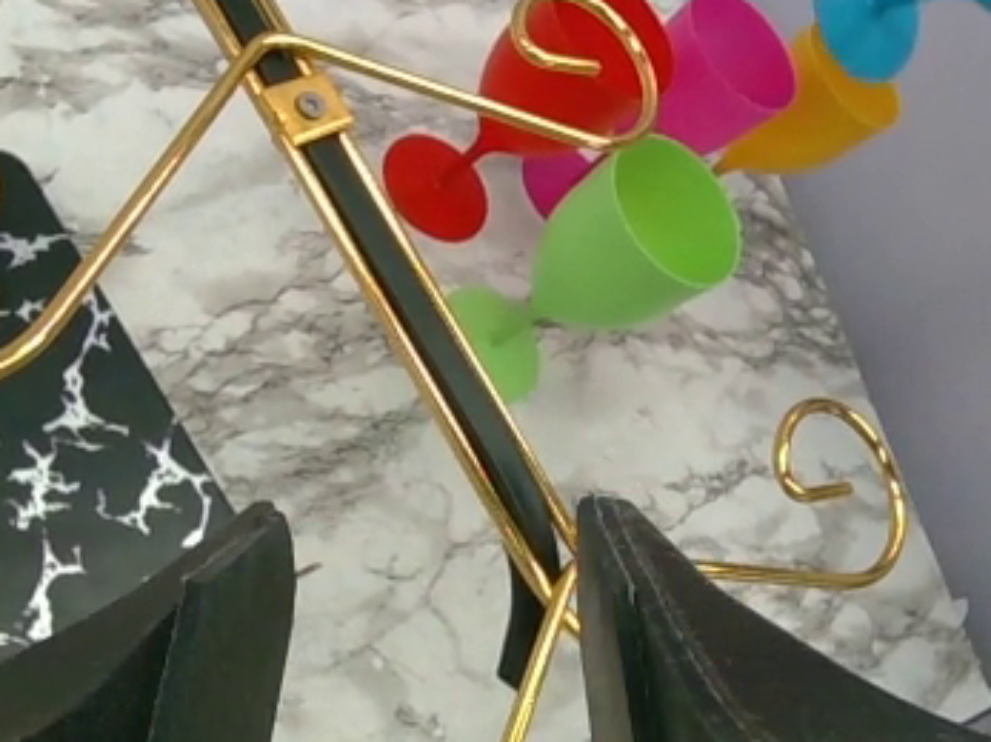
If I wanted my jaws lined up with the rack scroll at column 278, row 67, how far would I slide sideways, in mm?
left: 42

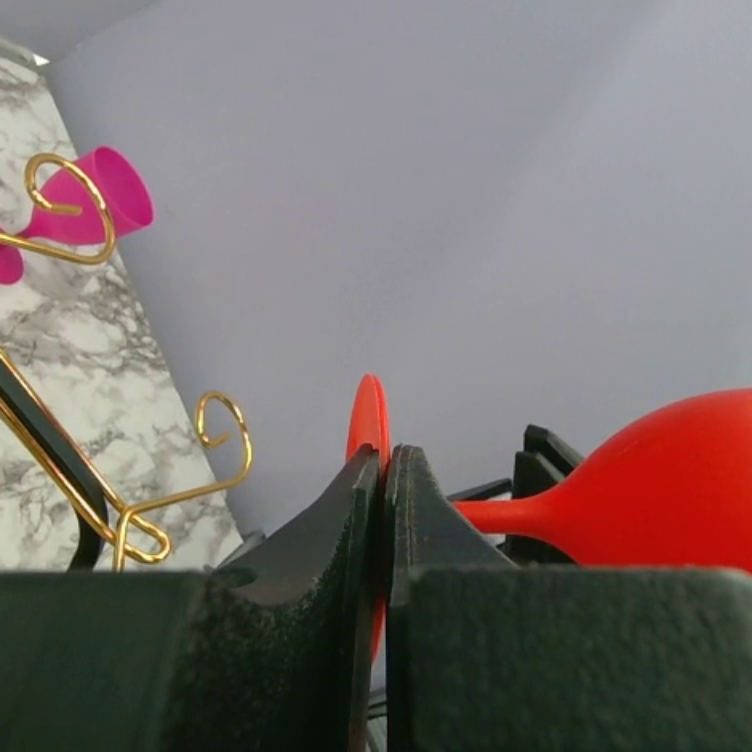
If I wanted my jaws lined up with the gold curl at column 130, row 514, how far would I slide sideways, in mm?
left: 119

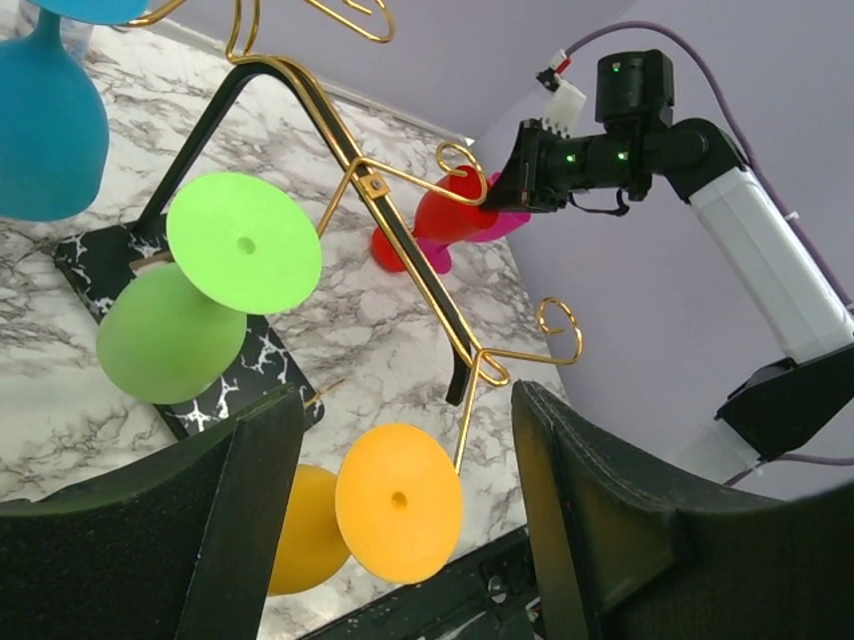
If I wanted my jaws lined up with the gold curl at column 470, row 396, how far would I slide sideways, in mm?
right: 31

